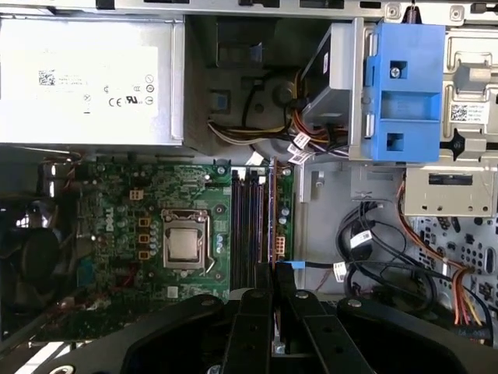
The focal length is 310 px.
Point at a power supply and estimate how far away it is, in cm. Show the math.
Pixel: (85, 81)
Edge pixels: (102, 144), (106, 18)
Size in pixels = sqrt((106 - 102)^2 + (144 - 18)^2) = 126 px
Real size ≈ 7.8 cm
Depth = focal length * real size / size in pixels = 310 * 7.8 / 126 = 19.2 cm
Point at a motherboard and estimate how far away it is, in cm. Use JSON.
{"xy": [156, 202], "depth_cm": 34.0}
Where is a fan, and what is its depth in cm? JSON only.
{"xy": [35, 258], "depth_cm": 23.8}
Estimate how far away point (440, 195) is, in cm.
19.6
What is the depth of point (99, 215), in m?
0.34
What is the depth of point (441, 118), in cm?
18.4
